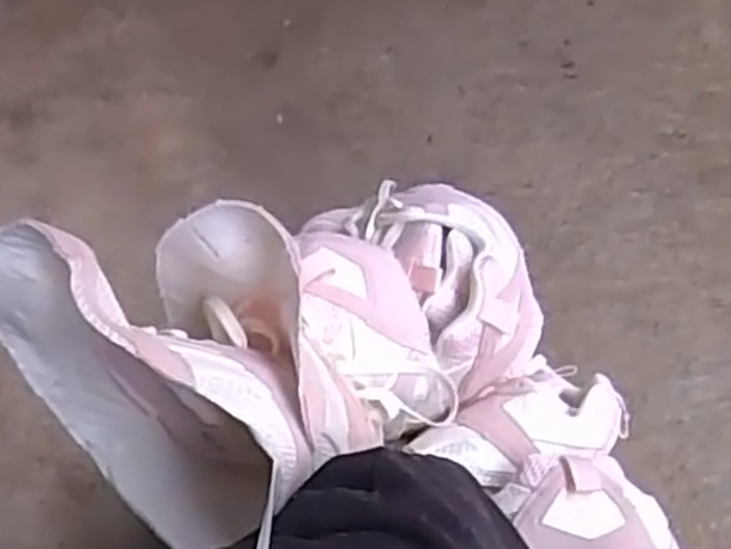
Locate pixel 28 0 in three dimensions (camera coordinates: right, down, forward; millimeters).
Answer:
(-396, -322, 1063)

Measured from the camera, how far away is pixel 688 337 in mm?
886

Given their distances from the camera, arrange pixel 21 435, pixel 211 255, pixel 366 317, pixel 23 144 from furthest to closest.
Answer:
pixel 23 144 → pixel 21 435 → pixel 366 317 → pixel 211 255

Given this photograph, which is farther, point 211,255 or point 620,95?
point 620,95

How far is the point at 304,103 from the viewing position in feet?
3.34

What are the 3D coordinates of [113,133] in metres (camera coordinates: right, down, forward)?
(-0.268, -0.150, 0.962)

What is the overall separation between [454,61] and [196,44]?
0.984ft

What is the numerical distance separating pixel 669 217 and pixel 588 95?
172mm

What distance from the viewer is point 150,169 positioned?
3.084 feet

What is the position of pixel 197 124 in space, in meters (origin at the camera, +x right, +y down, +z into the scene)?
(-0.179, -0.160, 0.969)

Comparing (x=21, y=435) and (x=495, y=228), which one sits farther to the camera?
(x=21, y=435)

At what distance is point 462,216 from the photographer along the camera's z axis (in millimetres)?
599

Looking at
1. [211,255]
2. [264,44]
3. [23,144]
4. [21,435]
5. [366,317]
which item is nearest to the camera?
[211,255]

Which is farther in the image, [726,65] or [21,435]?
[726,65]

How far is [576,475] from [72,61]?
726 millimetres

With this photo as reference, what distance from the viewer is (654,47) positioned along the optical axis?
107.5 cm

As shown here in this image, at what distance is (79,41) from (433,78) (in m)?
0.40

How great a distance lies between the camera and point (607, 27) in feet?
3.66

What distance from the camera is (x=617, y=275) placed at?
3.019ft

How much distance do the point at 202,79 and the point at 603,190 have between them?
45.8 centimetres

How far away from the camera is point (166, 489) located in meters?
0.56

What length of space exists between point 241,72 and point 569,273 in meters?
0.43

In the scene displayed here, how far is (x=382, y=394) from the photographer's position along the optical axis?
537mm
